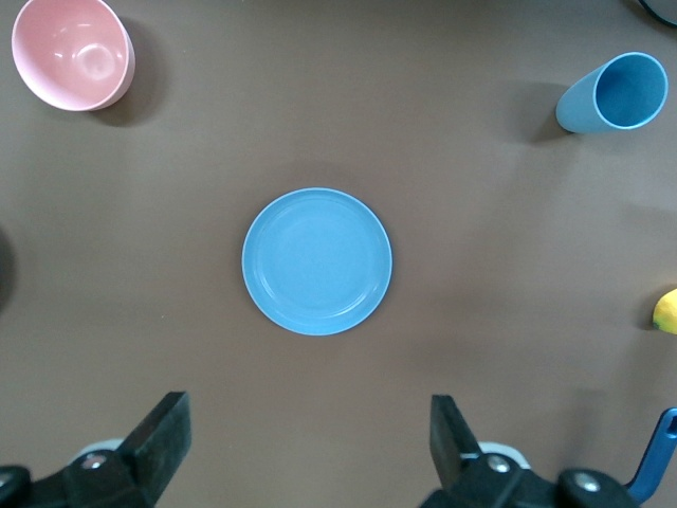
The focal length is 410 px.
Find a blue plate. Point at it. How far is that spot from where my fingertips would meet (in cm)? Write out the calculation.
Where the fingertips would meet: at (314, 404), depth ≈ 16.4 cm
Blue plate: at (315, 253), depth ≈ 56.1 cm
Ahead = object depth - fingertip depth = 56.1 - 16.4 = 39.7 cm
Right of the fingertips ≈ -2.4 cm
Down from the fingertips ≈ -6.3 cm
Total distance = √(ahead² + right² + down²) = √(39.7² + (-2.4)² + (-6.3)²) = 40.3 cm
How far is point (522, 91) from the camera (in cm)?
53.0
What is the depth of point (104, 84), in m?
0.521
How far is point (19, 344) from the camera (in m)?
0.586
